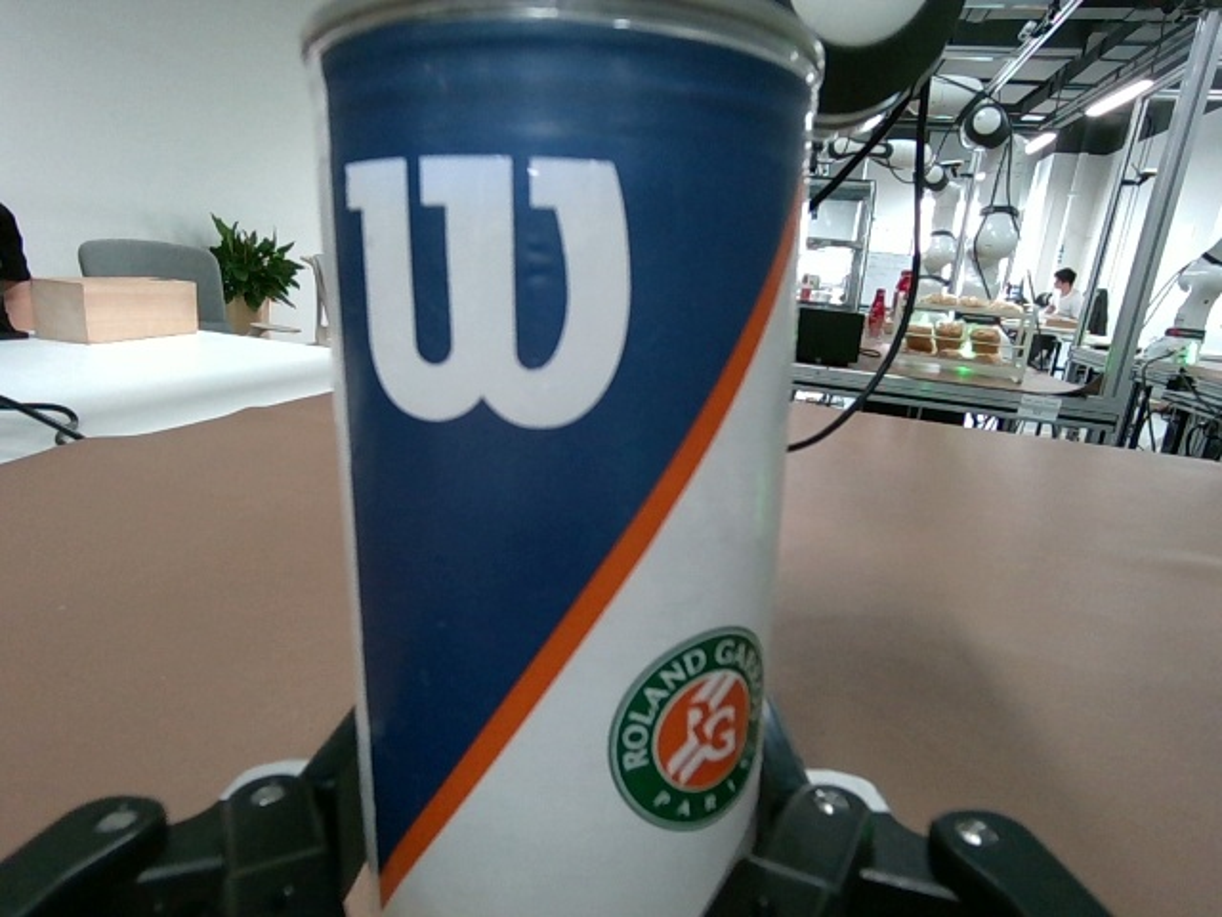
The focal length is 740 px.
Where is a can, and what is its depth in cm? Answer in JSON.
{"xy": [562, 182], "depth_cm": 7.3}
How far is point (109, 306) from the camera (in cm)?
117.8
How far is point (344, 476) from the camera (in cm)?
9.5
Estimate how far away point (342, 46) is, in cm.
7.7
